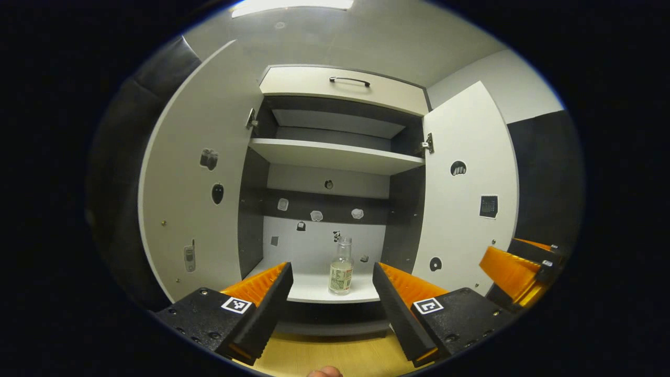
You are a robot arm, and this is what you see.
Operator: Point to the open cabinet, then give the depth in cm.
Robot: column 335, row 94, 35.6 cm
Operator: Camera-to-pixel column 402, row 258 range?
Robot: about 44.0 cm
Operator: how far away is pixel column 348, row 135 from the camera in this shot
Robot: about 61.2 cm
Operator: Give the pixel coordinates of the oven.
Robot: no oven in this image
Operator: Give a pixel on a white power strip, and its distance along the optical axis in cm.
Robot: white power strip not found
